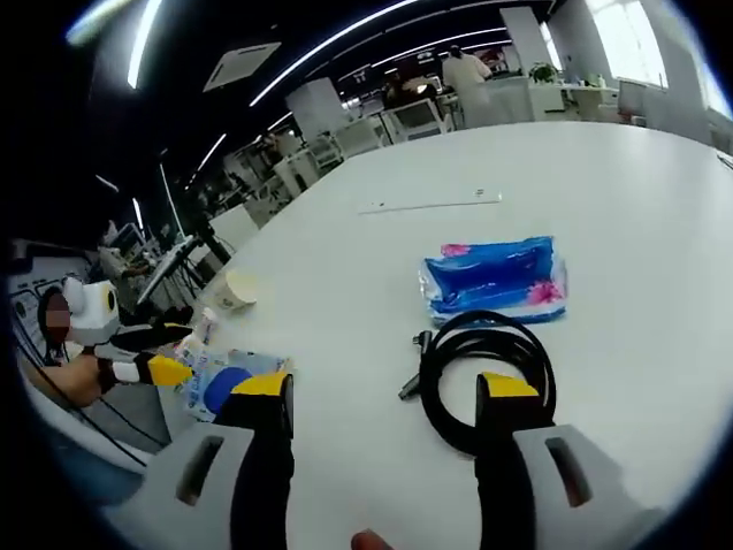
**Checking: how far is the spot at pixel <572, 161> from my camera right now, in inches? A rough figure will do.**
Roughly 12 in from the viewpoint.

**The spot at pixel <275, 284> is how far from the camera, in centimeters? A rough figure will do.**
42 cm or so.

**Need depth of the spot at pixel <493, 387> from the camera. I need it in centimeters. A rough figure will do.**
8 cm from the camera.

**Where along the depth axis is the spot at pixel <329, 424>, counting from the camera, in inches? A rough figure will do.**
Somewhere near 7 in.

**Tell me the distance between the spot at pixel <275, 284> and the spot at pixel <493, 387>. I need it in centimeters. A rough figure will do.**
Approximately 40 cm.

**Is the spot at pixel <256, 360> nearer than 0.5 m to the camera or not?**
Yes.

